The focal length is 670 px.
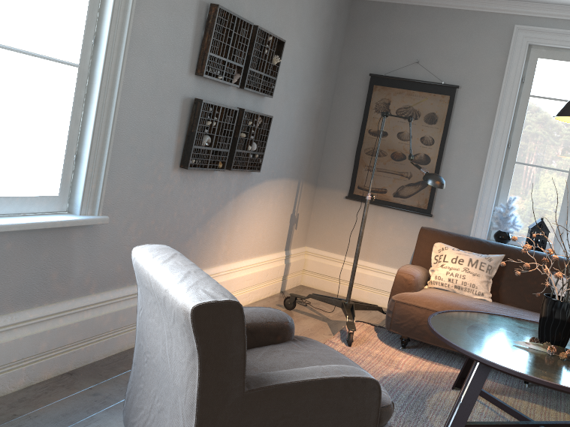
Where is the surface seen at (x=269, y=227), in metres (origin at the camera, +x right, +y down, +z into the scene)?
(-0.12, 0.11, 5.33)

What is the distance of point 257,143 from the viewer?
464cm

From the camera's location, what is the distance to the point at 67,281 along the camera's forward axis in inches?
125

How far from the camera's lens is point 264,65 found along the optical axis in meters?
4.47

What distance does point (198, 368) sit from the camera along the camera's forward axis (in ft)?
6.71

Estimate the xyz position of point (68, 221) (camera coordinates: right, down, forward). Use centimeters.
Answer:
(-97, 4, 298)

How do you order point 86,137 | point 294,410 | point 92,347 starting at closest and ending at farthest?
point 294,410 < point 86,137 < point 92,347

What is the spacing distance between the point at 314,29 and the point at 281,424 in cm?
378

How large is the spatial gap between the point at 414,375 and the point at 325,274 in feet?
6.71

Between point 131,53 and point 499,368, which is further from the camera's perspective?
point 131,53

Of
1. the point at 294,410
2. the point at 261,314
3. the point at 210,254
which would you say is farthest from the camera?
the point at 210,254

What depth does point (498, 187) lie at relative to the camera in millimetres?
5607

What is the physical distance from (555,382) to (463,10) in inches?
144

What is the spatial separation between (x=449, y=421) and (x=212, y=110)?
2.14 meters

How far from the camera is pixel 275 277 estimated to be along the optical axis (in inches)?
219

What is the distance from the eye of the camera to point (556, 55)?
5378 millimetres

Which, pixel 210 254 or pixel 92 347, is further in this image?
pixel 210 254

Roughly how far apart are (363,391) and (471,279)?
2.71 meters

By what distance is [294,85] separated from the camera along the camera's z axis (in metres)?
5.18

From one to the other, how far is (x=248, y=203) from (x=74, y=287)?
6.07 ft

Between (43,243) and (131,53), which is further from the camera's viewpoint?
(131,53)

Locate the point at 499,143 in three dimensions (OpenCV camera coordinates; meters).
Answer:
(1.77, -0.58, 5.52)

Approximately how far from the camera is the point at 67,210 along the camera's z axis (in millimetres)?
3146
